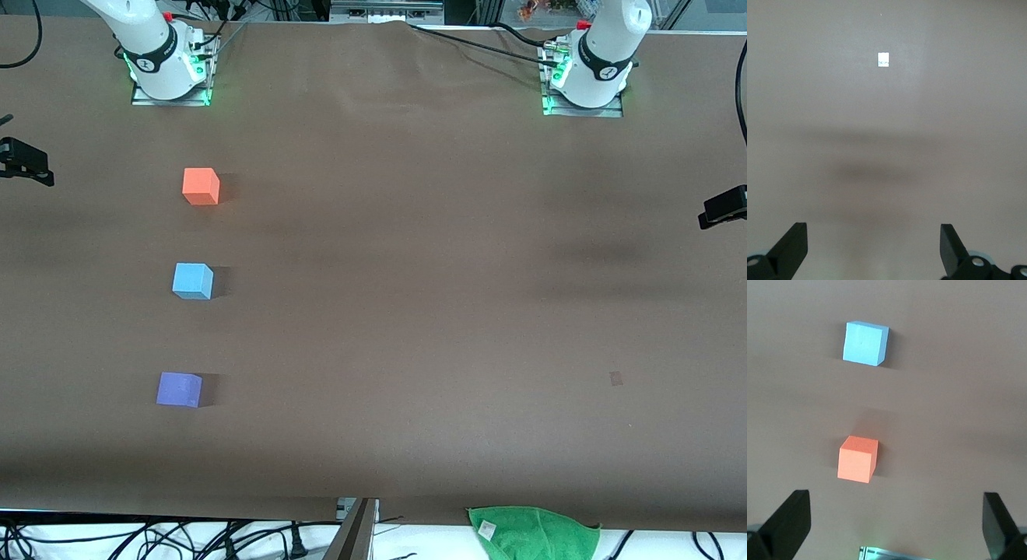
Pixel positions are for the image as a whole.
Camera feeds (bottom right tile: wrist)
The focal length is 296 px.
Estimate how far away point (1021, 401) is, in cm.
54.6
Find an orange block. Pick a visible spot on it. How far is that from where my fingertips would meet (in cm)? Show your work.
Where the fingertips would meet: pixel (899, 498), depth ~ 16.4 cm
Orange block: pixel (857, 460), depth ~ 54.1 cm
Forward = object depth - fingertip depth = 54.1 - 16.4 = 37.7 cm
Right of the fingertips ~ -10.1 cm
Down from the fingertips ~ 6.6 cm
Distance = sqrt(forward**2 + right**2 + down**2) = sqrt(37.7**2 + (-10.1)**2 + 6.6**2) = 39.6 cm
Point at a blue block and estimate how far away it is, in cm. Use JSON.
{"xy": [865, 344], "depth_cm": 47.7}
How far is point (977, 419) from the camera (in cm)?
56.2
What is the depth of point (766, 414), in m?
0.59
